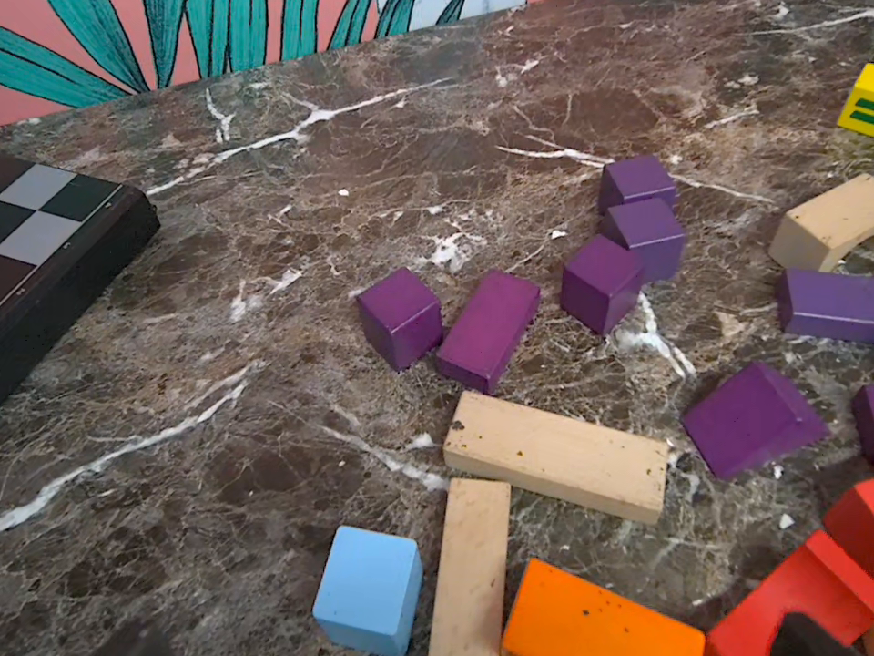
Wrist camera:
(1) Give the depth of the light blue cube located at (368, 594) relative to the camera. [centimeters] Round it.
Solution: 20 centimeters
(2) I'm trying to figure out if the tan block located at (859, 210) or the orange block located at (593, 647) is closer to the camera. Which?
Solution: The orange block
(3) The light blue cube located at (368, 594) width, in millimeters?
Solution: 32 millimeters
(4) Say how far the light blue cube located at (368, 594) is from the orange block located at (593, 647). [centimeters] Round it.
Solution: 7 centimeters
